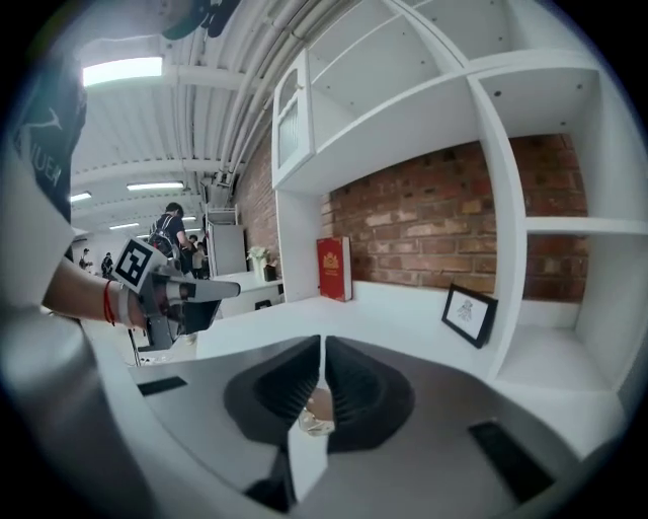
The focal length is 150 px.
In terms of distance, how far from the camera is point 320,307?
1.961ft

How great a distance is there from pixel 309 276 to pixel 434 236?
555 millimetres

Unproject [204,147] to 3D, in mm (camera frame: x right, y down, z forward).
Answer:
(-2136, -1968, 1865)

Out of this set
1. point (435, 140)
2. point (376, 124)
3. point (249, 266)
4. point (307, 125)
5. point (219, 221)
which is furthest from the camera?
point (219, 221)

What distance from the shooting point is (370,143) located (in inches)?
13.48

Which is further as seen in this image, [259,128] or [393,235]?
[259,128]

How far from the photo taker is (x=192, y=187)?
115.05 inches

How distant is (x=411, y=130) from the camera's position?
274mm

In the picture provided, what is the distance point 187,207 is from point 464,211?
6.00m

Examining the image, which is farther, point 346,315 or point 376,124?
point 346,315

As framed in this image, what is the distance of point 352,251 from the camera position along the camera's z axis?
73.8cm

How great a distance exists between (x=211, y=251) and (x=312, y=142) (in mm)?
2456

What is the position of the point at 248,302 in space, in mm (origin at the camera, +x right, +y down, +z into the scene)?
(-583, 319, 1050)

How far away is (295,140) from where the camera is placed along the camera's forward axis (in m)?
0.46

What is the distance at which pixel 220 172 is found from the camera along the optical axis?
2.22m

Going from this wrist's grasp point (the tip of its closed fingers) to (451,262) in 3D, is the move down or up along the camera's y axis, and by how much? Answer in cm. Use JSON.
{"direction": "up", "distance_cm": 4.7}

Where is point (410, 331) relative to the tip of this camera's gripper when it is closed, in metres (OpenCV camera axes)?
(0.235, 0.141, 0.252)

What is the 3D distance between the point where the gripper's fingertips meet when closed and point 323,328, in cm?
36.4

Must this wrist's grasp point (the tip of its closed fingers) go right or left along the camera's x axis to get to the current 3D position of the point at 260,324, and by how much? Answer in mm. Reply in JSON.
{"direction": "left", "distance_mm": 216}

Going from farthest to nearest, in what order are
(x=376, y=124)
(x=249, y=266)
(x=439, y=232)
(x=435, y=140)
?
(x=249, y=266) > (x=439, y=232) > (x=435, y=140) > (x=376, y=124)

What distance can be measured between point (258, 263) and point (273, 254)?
184 mm

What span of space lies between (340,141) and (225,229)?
2434 mm

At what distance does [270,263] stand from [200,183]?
3.16 m

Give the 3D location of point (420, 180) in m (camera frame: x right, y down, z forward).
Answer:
(0.334, -0.280, 0.453)

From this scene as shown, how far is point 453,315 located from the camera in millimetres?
328

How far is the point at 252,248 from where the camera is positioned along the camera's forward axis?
143.3cm

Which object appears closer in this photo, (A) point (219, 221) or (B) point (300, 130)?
(B) point (300, 130)
